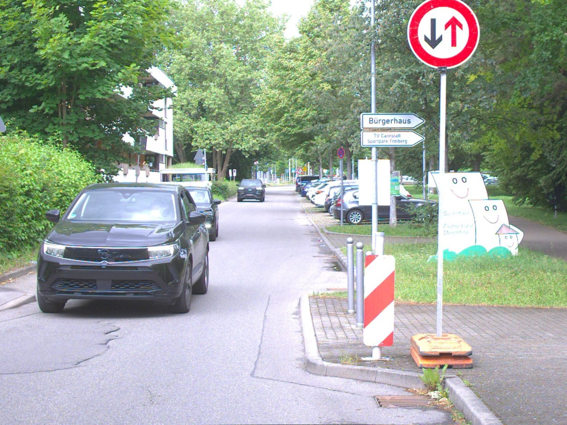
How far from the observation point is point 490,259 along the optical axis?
72.1ft

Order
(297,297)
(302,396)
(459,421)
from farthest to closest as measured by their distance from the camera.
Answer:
1. (297,297)
2. (302,396)
3. (459,421)

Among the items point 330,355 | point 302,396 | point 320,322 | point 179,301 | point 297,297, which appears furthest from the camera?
point 297,297

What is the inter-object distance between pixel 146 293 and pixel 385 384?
5742 millimetres

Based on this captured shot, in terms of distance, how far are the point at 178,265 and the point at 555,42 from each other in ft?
41.5

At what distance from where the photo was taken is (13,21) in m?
31.3

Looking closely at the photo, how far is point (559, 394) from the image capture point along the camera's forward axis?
843 cm

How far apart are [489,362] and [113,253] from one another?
590cm

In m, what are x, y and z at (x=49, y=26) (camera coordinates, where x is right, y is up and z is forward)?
(-5.87, 4.64, 30.60)

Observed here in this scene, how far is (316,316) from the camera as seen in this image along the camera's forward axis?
48.0 ft

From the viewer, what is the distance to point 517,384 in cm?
902

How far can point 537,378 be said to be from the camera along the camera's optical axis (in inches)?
365

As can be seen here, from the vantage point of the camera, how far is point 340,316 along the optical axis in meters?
14.6

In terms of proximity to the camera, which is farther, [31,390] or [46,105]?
[46,105]

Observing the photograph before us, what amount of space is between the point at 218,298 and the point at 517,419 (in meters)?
10.0

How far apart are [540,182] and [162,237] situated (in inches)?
1555

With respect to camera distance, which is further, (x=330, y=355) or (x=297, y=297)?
(x=297, y=297)

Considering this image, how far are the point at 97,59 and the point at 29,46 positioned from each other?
12.2ft

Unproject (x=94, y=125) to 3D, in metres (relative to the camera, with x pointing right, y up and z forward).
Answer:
(-5.23, 2.39, 33.68)

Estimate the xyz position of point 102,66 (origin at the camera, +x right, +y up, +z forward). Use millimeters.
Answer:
(-4670, 3743, 31400)

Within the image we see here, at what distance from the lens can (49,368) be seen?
412 inches

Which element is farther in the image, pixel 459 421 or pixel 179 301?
pixel 179 301

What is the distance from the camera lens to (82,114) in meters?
33.3
